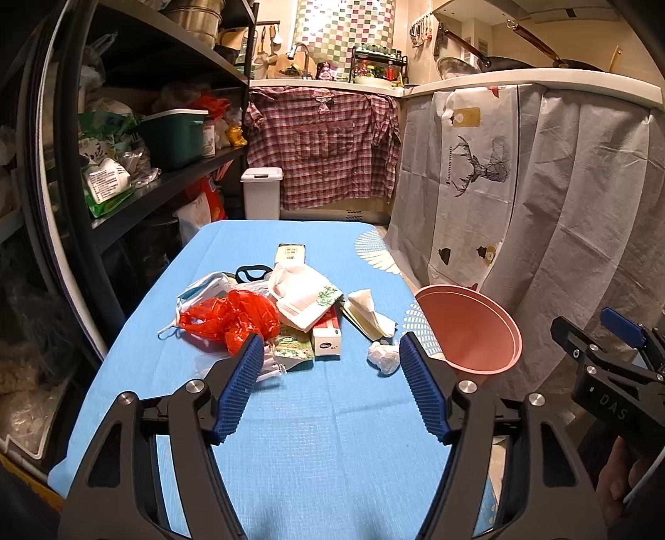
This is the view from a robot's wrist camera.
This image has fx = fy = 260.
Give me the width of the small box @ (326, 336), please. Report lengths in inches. 1.4 inches
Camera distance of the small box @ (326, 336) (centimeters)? 30.6 centimeters
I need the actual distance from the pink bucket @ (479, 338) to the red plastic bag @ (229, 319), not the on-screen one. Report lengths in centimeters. 53.3 centimeters
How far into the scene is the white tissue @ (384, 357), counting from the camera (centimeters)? 28.2 centimeters
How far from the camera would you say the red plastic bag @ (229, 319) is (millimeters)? 261 millimeters
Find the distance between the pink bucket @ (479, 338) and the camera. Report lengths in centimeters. 51.6 centimeters
